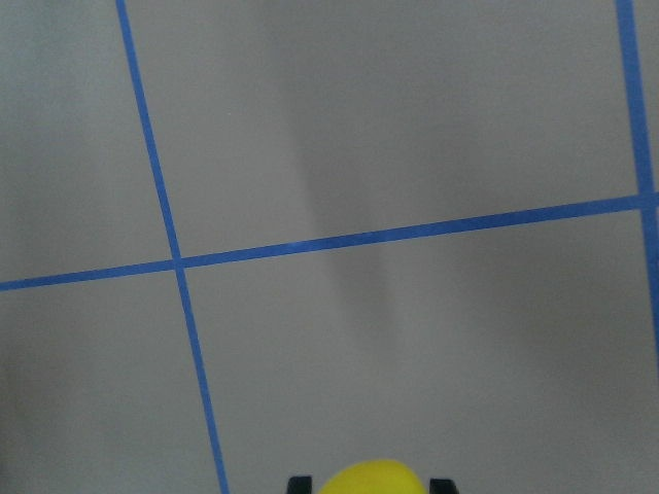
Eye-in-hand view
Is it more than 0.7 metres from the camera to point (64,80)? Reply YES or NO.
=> NO
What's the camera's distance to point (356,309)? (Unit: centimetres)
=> About 40.5 centimetres from the camera.
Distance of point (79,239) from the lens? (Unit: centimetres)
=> I'd say 48.8 centimetres.
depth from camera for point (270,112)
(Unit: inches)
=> That's 15.9 inches.
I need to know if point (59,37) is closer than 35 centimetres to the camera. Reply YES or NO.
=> NO
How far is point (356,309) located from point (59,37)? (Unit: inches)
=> Around 15.2 inches.
